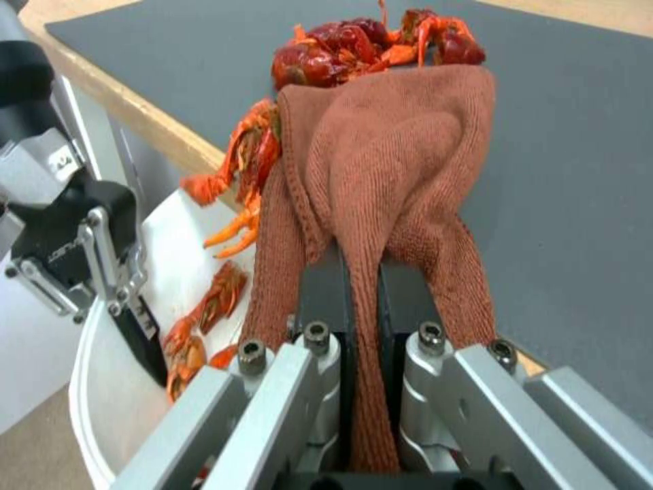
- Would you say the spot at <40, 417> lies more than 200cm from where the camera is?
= no
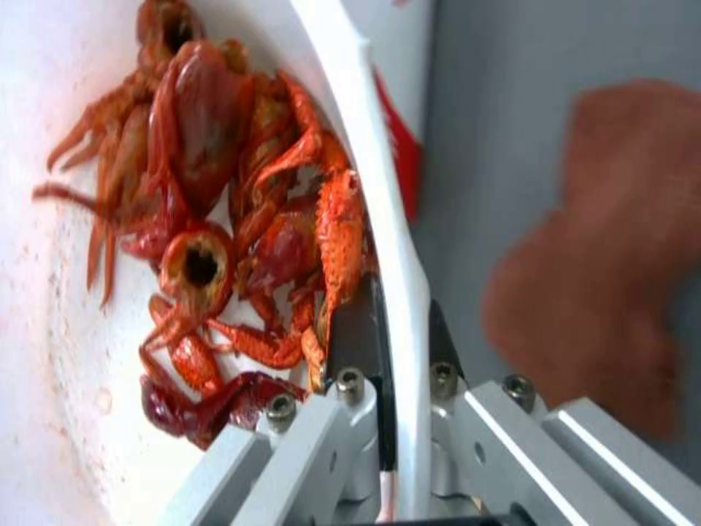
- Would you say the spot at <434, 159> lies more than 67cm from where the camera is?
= no
